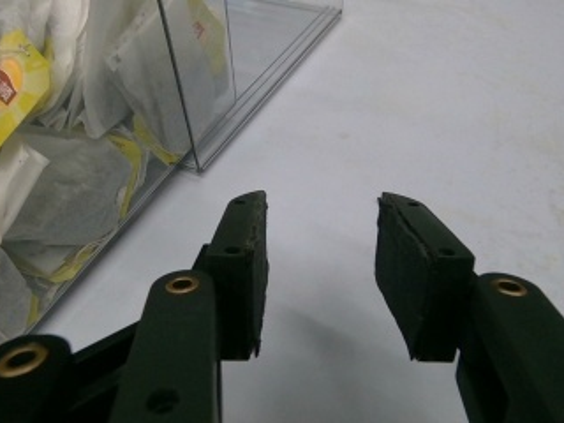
If I'm looking through this camera, how far away is pixel (191, 106)? (in inches) Round it.
About 6 inches from the camera.
From where this photo was taken, how far away is pixel (161, 48)? (in inches) Round it.
Around 5 inches.
From this vantage point, how far off is pixel (69, 164)? (in inches) Round it.
About 5 inches from the camera.
Is pixel (103, 64) at a shallower depth than pixel (526, 37)?
Yes
Work out how far pixel (367, 226) is from the camera's viewpoint. (in inches) Round it.
Pixel (367, 226) sits about 6 inches away.
Compute the depth of pixel (97, 305) in camera coordinates. (in inches) Round it.
Approximately 5 inches.
Estimate, in the real 3D scene, the distance from pixel (161, 48) to pixel (191, 106). (in inches) Round it.
1 inch or so.
